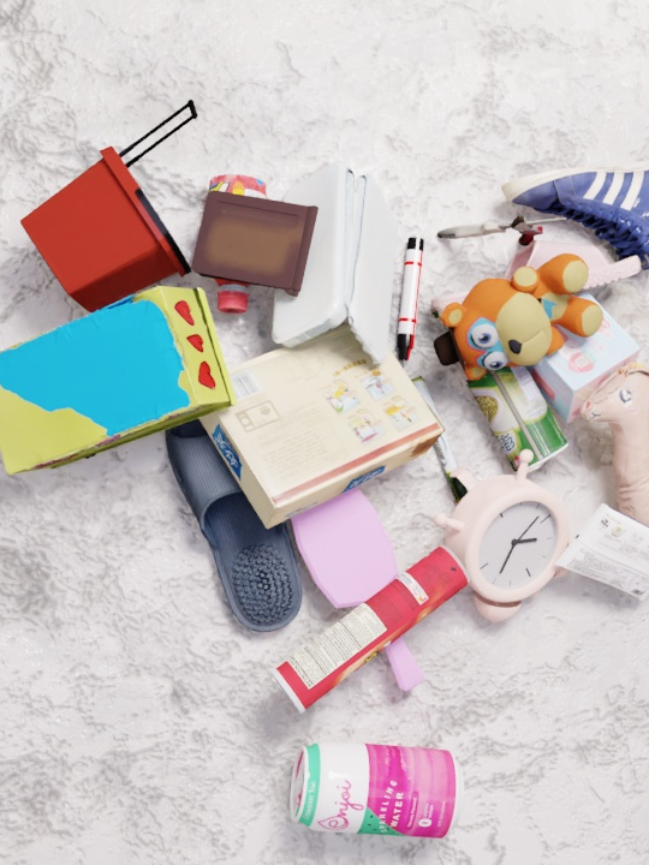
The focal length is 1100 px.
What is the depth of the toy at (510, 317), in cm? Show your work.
Opposite edges: (453, 354), (598, 305)
Real size parallel to the image plane ≈ 15.8 cm
Apparent size = √((598 - 453)² + (354 - 305)²) = 153 px
Depth = focal length × real size / apparent size = 1100 × 15.8 / 153 = 113.6 cm
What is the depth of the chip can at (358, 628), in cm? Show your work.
Opposite edges: (285, 691), (456, 559)
Real size parallel to the image plane ≈ 21.9 cm
Apparent size = √((456 - 285)² + (691 - 559)²) = 216 px
Depth = focal length × real size / apparent size = 1100 × 21.9 / 216 = 111.5 cm
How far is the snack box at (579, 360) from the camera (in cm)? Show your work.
Opposite edges: (545, 397), (619, 323)
Real size parallel to the image plane ≈ 11.5 cm
Apparent size = √((619 - 545)² + (397 - 323)²) = 105 px
Depth = focal length × real size / apparent size = 1100 × 11.5 / 105 = 120.5 cm
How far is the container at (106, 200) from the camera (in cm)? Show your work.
Opposite edges: (21, 219), (190, 122)
Real size parallel to the image plane ≈ 19.0 cm
Apparent size = √((190 - 21)² + (219 - 122)²) = 195 px
Depth = focal length × real size / apparent size = 1100 × 19.0 / 195 = 107.2 cm
